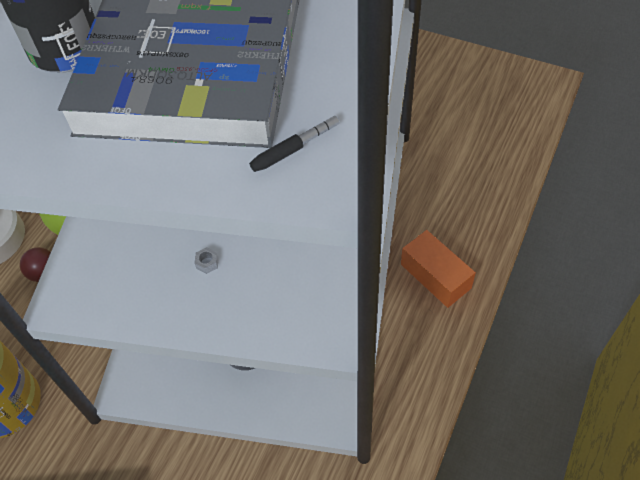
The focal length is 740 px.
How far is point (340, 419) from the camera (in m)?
0.791
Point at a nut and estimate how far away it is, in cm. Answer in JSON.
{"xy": [204, 255], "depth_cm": 66.3}
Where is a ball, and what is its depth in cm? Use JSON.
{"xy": [34, 263], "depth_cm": 89.0}
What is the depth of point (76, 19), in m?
0.483
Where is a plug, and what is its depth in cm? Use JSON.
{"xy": [290, 145], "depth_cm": 45.5}
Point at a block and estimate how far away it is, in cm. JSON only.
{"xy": [437, 268], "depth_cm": 86.4}
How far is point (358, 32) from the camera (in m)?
0.300
